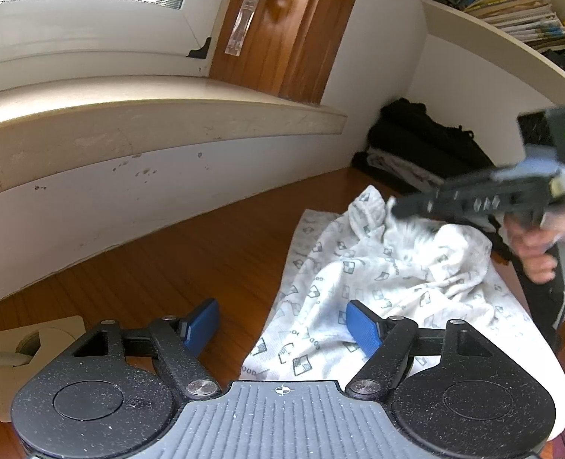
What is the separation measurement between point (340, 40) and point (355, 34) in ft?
0.388

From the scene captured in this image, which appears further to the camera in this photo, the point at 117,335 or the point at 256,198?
the point at 256,198

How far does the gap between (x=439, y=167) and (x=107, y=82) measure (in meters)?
0.596

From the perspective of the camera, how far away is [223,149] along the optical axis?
0.231m

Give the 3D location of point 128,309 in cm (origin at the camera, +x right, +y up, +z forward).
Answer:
(-9.2, -4.7, 14.3)

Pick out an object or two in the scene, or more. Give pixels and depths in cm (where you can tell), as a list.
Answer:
- cable [1,358]
- wooden tabletop [188,266]: 18.9 cm
- pale windowsill [147,114]: 11.2 cm

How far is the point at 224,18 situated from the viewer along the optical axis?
240mm

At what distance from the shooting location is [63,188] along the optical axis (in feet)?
0.404

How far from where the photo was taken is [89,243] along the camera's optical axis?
0.513ft

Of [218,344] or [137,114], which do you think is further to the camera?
[218,344]

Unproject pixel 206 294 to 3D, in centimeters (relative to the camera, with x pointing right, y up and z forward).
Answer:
(-5.0, -4.2, 17.4)

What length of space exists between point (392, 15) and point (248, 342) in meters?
0.570

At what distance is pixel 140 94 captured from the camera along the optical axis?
4.61 inches

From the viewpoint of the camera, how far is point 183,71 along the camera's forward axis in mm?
248

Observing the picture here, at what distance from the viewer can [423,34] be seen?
1.814 feet

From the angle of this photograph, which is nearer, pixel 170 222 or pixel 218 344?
pixel 218 344

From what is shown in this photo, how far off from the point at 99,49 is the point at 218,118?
14.3cm

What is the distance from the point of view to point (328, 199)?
36.5 cm
